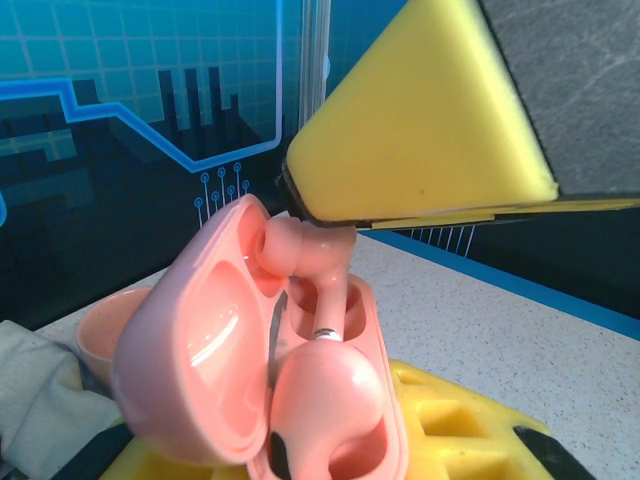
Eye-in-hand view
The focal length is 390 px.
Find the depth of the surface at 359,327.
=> 3.1 inches
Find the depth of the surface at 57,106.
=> 17.5 inches
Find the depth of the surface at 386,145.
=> 2.3 inches
